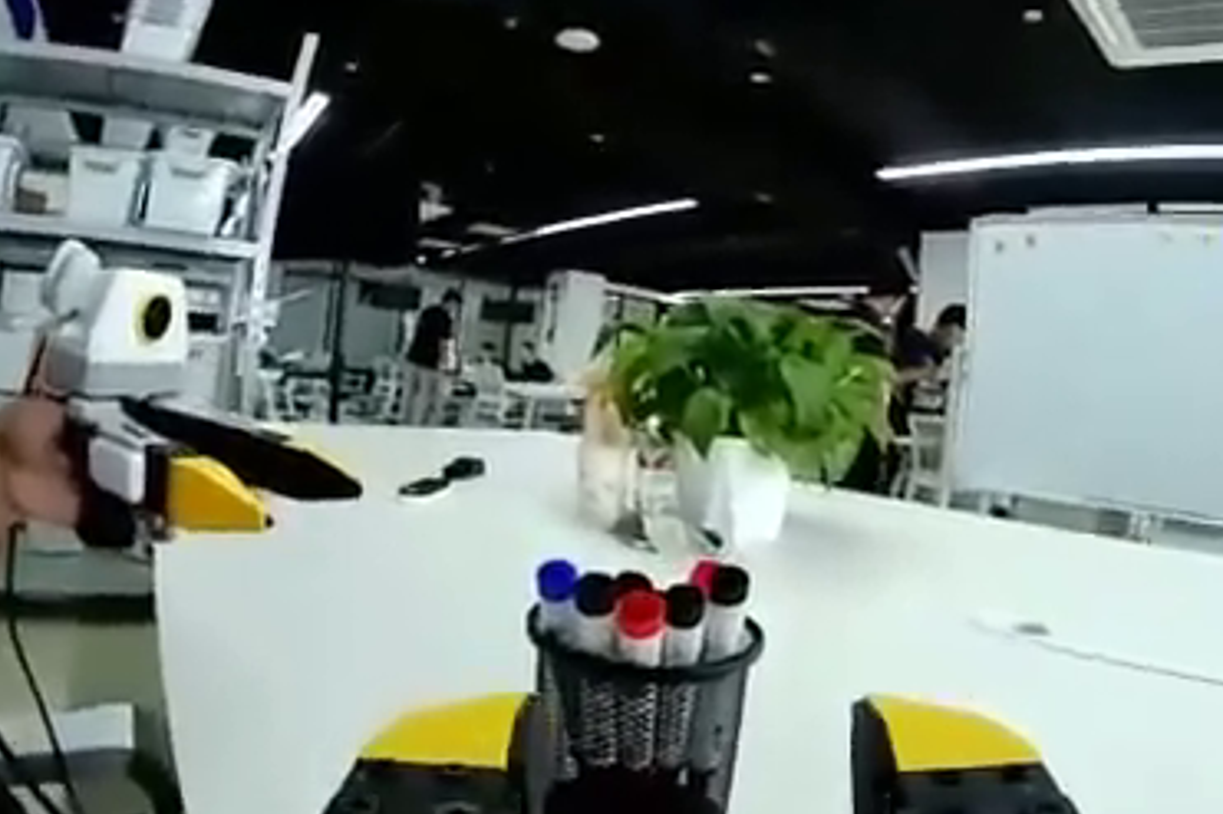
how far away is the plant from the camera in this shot It's 29.3 in away.
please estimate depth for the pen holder That's 8.4 in.
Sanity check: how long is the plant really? About 14.0 in.
